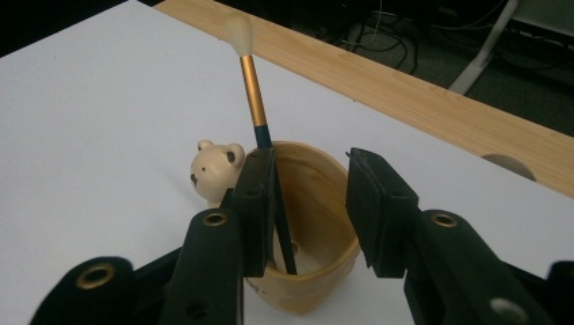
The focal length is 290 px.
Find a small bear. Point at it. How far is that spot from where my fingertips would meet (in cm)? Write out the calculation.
Where the fingertips would meet: at (309, 185), depth ≈ 11.2 cm
Small bear: at (218, 159), depth ≈ 12.7 cm
Ahead = object depth − fingertip depth = 12.7 − 11.2 = 1.5 cm
Right of the fingertips ≈ -3.8 cm
Down from the fingertips ≈ -1.0 cm
Total distance = √(ahead² + right² + down²) = √(1.5² + (-3.8)² + (-1.0)²) = 4.2 cm
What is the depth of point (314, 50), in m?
0.388
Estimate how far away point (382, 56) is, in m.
1.495
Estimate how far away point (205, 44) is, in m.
0.375
